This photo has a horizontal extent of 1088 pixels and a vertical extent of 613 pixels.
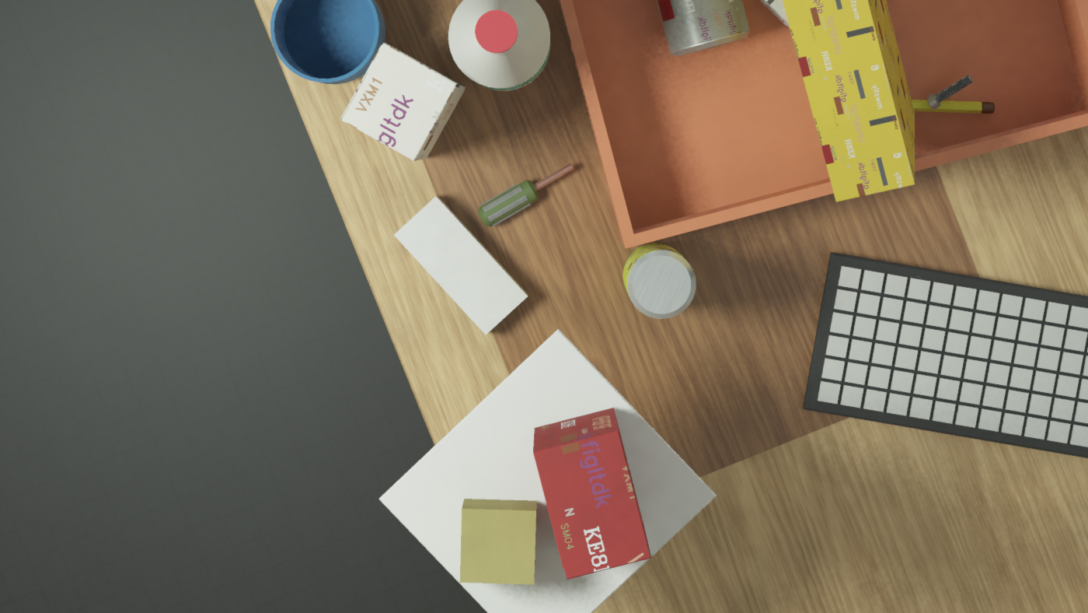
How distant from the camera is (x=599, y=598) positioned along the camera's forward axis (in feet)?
6.804

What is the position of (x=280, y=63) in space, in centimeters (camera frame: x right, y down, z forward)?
(-21.4, -19.8, 223.0)

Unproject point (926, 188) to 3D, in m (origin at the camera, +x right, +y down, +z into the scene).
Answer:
(0.312, -0.096, 2.234)

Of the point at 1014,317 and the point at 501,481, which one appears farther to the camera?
the point at 1014,317

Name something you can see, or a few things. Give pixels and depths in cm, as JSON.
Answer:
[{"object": "box", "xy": [590, 494], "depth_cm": 191.0}]

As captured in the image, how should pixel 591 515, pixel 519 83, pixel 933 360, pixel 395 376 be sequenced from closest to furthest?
1. pixel 591 515
2. pixel 519 83
3. pixel 933 360
4. pixel 395 376

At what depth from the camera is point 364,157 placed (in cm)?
223.4

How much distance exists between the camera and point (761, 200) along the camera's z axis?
216.0 centimetres

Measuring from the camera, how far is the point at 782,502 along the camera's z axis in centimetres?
225.1

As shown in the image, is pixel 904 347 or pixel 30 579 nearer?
pixel 904 347

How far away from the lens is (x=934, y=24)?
7.290ft

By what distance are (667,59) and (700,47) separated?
67mm

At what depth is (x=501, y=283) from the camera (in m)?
2.214

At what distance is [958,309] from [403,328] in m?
0.452

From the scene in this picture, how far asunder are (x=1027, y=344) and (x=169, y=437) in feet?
4.210

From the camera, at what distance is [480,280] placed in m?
2.214

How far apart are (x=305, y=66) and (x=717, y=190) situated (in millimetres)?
350

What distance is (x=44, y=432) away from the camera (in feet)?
10.494
